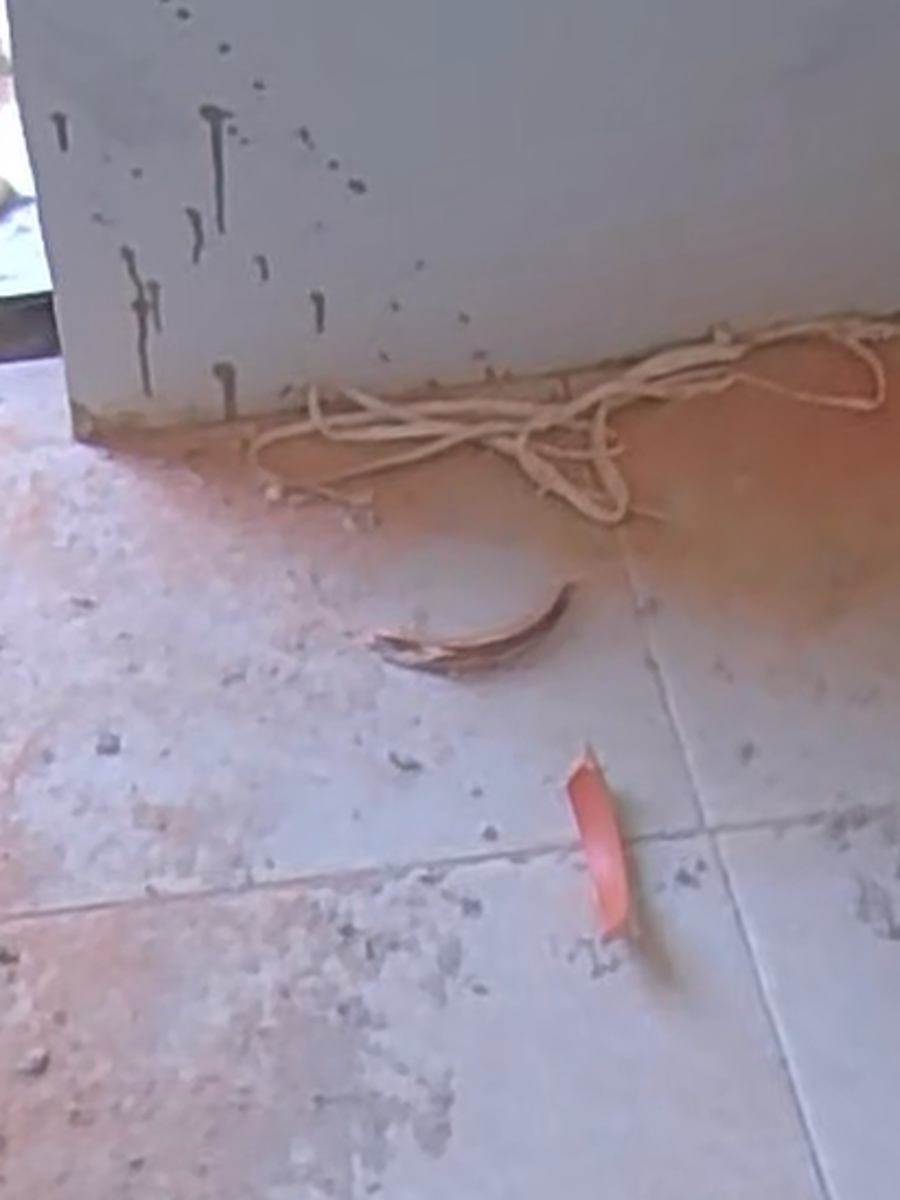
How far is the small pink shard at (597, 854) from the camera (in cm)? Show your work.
Endpoints: (580, 755), (624, 934)
True size ≈ 7.1 cm
Size in pixels = √((624 − 580)² + (934 − 755)²) = 184 px
Focal length ≈ 1660 px
Distance = focal length × true size ÷ size in pixels = 1660 × 7.1 ÷ 184 = 64.1 cm
